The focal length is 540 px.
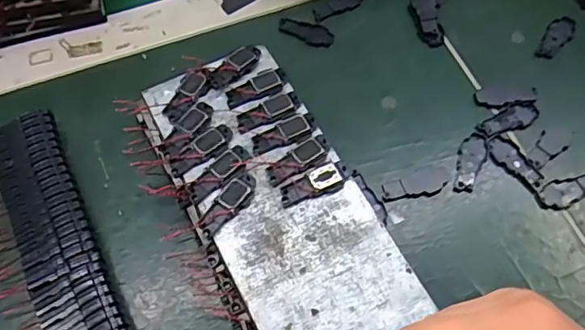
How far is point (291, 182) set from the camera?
0.283m

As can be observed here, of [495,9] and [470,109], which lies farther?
[495,9]

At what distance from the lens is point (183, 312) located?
28.1 centimetres

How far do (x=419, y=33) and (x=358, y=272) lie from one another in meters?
0.186

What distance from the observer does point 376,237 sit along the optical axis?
270mm

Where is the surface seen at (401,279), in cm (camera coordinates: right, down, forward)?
(5.3, 5.5, 26.1)

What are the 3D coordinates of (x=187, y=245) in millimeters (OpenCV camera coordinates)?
(-58, 44, 297)

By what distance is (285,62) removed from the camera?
1.182 ft

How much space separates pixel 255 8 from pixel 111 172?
0.505 ft

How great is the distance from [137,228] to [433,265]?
16.5 cm

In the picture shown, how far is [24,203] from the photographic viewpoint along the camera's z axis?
29.8 cm

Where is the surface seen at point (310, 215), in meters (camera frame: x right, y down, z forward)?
(0.009, 0.026, 0.276)

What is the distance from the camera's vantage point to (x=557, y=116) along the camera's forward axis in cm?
33.9

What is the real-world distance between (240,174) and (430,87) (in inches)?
5.70

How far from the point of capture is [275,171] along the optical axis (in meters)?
0.286

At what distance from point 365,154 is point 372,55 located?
0.078 meters

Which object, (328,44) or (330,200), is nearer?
(330,200)

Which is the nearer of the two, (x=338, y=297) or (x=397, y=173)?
(x=338, y=297)

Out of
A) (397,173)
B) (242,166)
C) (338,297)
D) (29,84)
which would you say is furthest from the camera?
(29,84)

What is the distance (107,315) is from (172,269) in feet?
0.135

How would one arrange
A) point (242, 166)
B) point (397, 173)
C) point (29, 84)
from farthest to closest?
point (29, 84)
point (397, 173)
point (242, 166)

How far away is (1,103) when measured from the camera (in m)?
0.345

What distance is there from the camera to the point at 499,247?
29.5 centimetres
